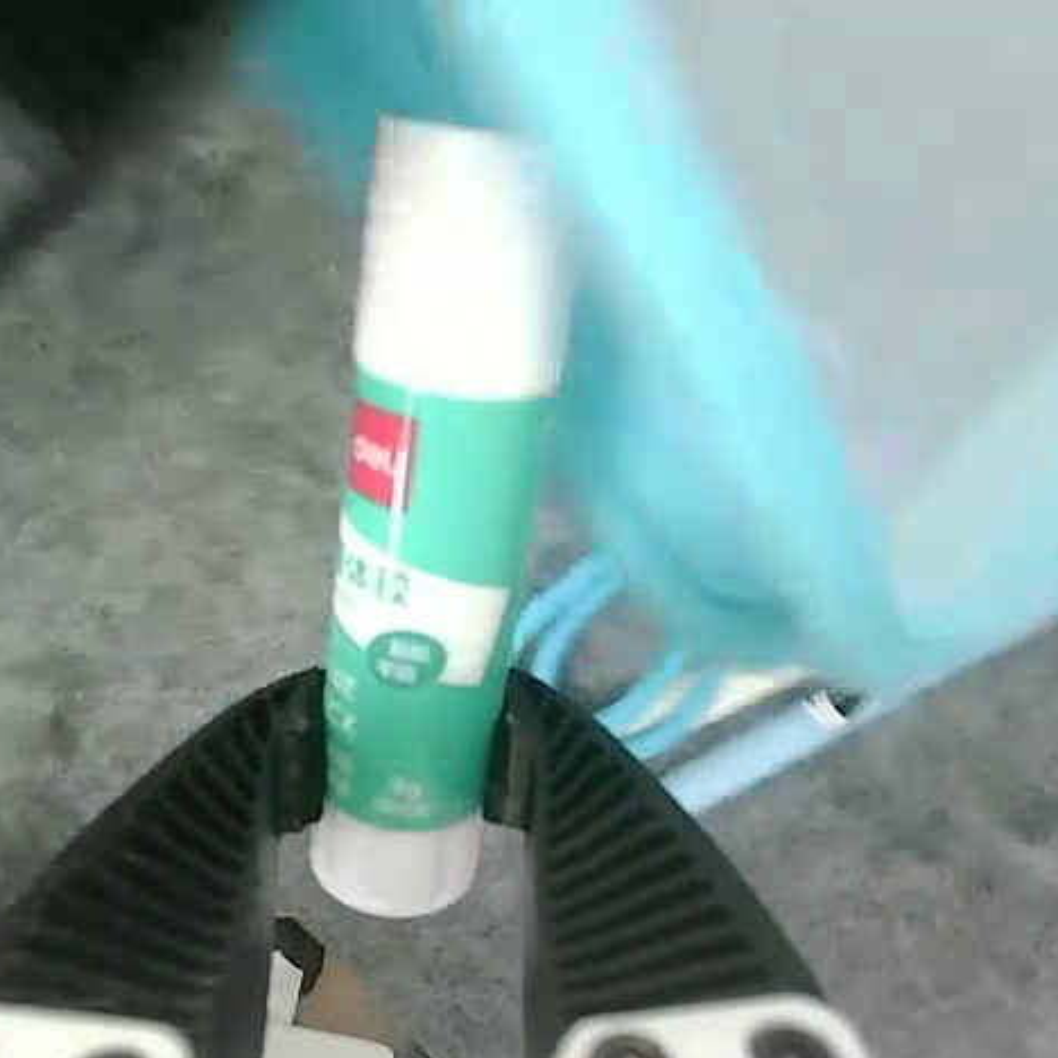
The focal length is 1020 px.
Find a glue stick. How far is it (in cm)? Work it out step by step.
Position in the image: (428, 611)
Opposite edges: (403, 916), (479, 131)
Size in the image = sqrt((479 - 403)^2 + (916 - 131)^2) = 789 px
Actual size ≈ 9.8 cm
Depth = focal length * actual size / size in the image = 1020 * 9.8 / 789 = 12.7 cm
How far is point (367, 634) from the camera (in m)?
0.117
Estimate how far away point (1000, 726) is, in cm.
23.5
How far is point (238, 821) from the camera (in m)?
0.101
